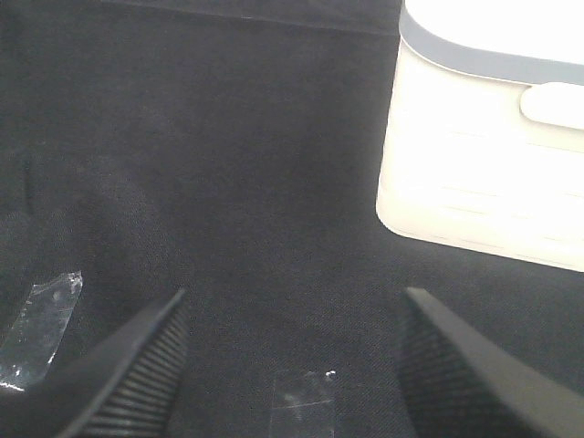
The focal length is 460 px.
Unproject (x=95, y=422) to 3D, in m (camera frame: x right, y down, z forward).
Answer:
(-0.028, 0.031, 0.065)

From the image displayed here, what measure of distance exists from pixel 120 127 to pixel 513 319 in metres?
0.43

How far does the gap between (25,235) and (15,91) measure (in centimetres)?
22.3

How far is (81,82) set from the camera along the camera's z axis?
21.91 inches

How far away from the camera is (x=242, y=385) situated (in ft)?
1.11

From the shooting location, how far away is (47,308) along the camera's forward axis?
0.37 meters

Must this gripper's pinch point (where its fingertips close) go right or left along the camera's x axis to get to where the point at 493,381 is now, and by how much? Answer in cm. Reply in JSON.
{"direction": "right", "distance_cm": 3.3}

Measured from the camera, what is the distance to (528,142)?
302mm

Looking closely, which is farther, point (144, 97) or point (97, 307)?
point (144, 97)

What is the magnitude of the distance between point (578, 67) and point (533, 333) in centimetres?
21.6

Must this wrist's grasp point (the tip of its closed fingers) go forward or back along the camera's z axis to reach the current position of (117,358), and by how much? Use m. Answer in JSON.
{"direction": "back", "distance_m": 0.038}

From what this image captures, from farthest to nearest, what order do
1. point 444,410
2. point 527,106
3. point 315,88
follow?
point 315,88 > point 527,106 > point 444,410

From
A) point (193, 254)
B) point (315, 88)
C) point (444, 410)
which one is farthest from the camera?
point (315, 88)

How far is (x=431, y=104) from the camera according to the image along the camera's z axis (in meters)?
0.30

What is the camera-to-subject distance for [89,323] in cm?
36.3

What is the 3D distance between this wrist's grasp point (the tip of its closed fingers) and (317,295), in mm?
270

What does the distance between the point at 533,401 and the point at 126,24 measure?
68.8cm

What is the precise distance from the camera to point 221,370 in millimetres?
344

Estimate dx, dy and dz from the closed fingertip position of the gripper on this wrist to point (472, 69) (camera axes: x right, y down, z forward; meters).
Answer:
(0.105, -0.109, 0.148)

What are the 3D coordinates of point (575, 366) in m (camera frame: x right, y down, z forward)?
(0.217, 0.125, 0.353)

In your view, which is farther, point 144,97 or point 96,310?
point 144,97

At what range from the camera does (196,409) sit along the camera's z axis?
0.33 metres

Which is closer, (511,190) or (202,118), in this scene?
(511,190)

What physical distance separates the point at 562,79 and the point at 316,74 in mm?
353

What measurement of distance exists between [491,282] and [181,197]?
29.5 cm

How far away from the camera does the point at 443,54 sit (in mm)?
269

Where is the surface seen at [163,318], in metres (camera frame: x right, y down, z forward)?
(-0.027, 0.025, 0.098)
